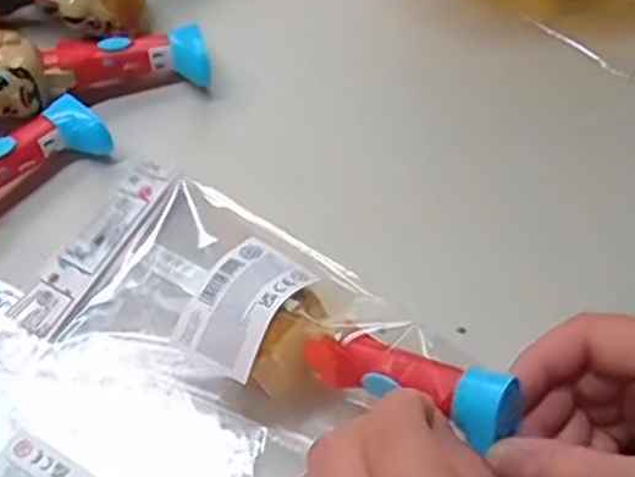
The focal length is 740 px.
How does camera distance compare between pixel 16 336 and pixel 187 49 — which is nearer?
pixel 16 336

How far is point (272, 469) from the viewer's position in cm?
30.2

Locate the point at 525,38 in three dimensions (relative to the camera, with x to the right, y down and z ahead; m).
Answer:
(0.122, -0.117, 0.428)

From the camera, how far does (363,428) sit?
214 millimetres

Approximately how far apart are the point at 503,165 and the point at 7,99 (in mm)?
283

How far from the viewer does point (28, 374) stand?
0.321 meters

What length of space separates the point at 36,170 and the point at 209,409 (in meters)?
0.151

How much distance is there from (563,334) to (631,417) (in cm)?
5.5

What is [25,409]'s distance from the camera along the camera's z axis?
0.313 metres

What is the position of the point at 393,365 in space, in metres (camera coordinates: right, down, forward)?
(0.028, 0.046, 0.266)

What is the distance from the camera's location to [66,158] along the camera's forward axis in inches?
14.77

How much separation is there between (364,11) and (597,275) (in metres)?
0.220

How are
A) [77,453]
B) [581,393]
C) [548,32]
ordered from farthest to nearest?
1. [548,32]
2. [77,453]
3. [581,393]

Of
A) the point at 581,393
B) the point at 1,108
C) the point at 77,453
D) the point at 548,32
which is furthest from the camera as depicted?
the point at 548,32

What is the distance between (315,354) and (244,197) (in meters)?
0.114

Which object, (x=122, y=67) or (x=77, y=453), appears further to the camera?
(x=122, y=67)

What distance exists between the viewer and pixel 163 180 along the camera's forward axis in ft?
1.174

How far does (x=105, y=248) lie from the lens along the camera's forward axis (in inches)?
13.58

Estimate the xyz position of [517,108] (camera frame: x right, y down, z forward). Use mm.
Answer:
(121, -79, 442)

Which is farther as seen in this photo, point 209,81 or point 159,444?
point 209,81

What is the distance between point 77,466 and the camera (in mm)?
300

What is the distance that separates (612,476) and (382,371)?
3.27 inches

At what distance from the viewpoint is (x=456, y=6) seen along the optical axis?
436mm
